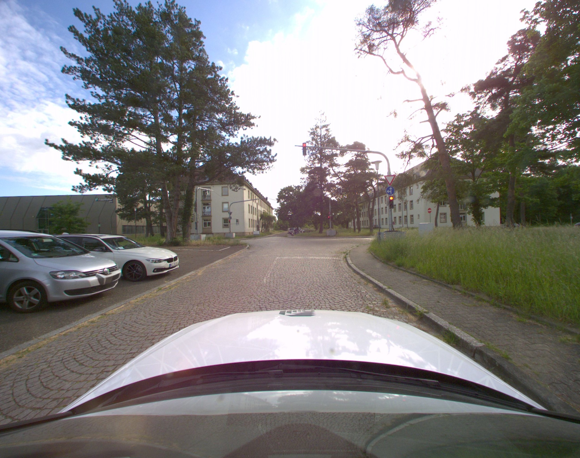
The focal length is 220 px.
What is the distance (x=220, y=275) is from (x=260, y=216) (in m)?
60.4

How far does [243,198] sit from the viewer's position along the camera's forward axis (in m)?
48.0

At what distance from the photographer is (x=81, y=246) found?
5.67 metres

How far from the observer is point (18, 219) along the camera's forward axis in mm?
48124

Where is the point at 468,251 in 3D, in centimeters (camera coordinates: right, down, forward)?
(459, 60, 571)

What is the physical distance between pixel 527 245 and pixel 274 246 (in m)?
15.9

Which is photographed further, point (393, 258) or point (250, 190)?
point (250, 190)

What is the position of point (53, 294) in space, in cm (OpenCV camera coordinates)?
(-479, 131, 433)

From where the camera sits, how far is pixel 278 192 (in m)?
59.4

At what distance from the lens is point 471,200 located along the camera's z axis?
22.8 m

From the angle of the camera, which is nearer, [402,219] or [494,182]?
[494,182]

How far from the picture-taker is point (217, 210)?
47960 millimetres

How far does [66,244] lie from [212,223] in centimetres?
4384

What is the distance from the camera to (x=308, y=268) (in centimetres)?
837

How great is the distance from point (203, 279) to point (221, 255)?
6408mm

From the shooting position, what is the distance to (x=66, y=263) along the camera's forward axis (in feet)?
15.2

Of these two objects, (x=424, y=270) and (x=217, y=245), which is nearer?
(x=424, y=270)

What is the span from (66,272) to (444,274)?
860 centimetres

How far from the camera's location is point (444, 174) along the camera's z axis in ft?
51.7

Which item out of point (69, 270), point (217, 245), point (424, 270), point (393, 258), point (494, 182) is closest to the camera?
point (69, 270)

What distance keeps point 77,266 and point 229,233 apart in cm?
3465

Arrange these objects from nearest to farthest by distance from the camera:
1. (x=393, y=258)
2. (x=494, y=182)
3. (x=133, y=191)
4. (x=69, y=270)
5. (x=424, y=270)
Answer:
(x=69, y=270) → (x=424, y=270) → (x=393, y=258) → (x=133, y=191) → (x=494, y=182)

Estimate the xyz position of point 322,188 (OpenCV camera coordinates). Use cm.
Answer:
(534, -721, 4064)
